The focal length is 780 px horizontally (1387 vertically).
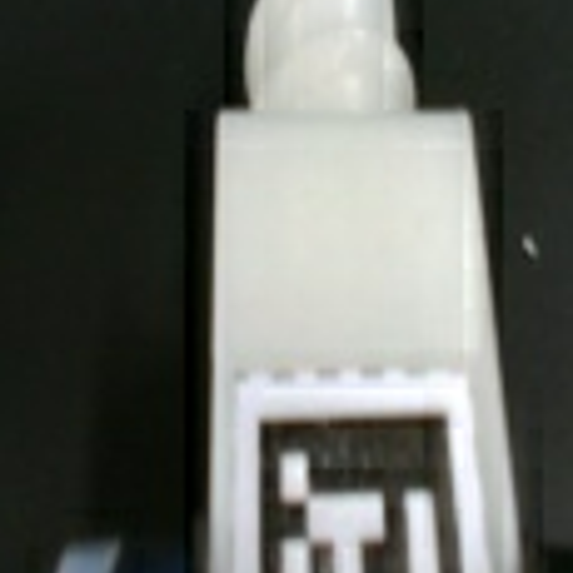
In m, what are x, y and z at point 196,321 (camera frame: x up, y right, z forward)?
(-0.003, -0.013, 0.117)

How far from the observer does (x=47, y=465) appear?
0.109m

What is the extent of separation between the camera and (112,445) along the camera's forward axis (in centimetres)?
11.0

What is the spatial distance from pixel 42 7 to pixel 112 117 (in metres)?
0.018

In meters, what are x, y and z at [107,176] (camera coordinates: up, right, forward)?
(0.010, -0.028, 0.124)

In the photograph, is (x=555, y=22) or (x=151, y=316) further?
(x=555, y=22)

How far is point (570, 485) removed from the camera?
4.42 inches

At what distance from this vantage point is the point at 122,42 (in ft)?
0.433

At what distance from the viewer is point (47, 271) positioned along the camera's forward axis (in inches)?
4.65

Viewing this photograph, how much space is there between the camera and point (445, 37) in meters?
0.137

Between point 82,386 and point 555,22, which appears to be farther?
point 555,22

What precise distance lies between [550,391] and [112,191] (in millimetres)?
69

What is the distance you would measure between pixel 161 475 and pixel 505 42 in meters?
0.073

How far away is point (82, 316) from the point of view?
11.6 centimetres

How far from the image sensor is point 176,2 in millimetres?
135

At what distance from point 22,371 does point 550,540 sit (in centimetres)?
7.5

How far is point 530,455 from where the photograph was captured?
113mm

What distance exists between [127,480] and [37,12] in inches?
2.03

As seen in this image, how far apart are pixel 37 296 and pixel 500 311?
69mm

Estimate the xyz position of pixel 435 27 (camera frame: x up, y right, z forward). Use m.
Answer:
(0.026, 0.027, 0.137)
